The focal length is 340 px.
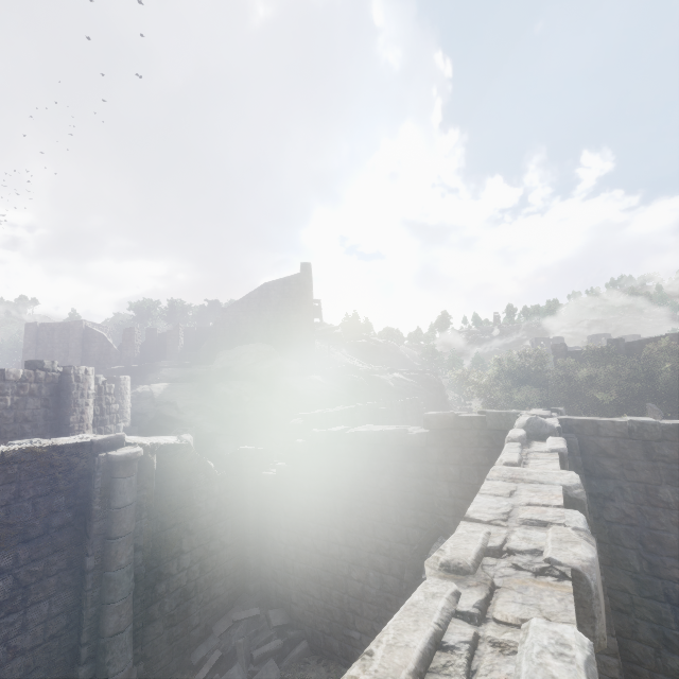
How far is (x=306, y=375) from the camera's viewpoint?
114 feet

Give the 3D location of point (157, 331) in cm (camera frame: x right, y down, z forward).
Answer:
(-2259, -99, 4216)

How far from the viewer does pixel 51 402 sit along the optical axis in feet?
43.5

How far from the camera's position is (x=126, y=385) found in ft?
80.9

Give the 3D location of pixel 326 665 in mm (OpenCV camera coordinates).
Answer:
(-369, 9084, 9453)

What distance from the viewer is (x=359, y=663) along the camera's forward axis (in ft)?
3.64

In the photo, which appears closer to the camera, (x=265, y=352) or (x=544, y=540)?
(x=544, y=540)

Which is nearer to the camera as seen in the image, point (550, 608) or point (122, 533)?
point (550, 608)

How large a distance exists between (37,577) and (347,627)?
7610 millimetres

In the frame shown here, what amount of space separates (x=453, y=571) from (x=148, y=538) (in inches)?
383

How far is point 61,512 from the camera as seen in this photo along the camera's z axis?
24.9ft

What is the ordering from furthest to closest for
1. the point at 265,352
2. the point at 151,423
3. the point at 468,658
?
the point at 265,352 > the point at 151,423 > the point at 468,658

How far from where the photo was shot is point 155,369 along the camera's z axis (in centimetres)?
3403

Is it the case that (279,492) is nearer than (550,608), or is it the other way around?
(550,608)

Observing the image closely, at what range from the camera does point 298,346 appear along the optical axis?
1505 inches

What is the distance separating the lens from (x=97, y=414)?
15.7 metres

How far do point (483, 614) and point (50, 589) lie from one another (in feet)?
32.5

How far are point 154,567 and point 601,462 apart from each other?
435 inches

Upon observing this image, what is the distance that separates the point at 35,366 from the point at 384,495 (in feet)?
45.0

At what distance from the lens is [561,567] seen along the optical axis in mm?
1682

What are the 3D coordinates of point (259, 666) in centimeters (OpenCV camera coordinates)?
(-217, 886, 920)

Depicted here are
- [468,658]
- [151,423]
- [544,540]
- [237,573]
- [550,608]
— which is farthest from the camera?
[151,423]

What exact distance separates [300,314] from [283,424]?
14110 millimetres
